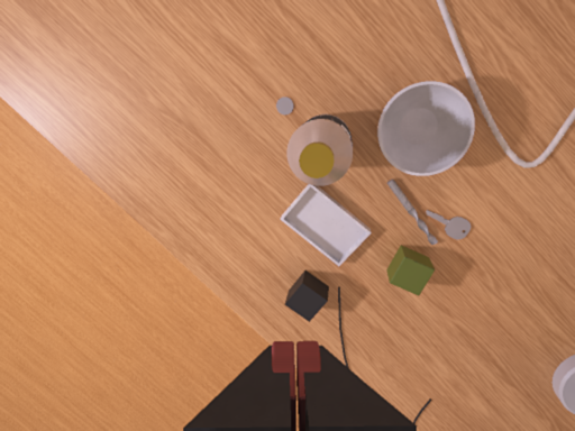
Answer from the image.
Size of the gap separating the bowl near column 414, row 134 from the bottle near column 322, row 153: 2.7 centimeters
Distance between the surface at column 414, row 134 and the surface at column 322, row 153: 16.4 centimeters
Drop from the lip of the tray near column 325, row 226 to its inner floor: 1.2 centimeters
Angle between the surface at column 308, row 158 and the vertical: 90 degrees
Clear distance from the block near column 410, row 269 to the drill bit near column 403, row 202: 1.7 centimeters
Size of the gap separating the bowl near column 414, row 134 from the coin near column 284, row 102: 10.2 centimeters
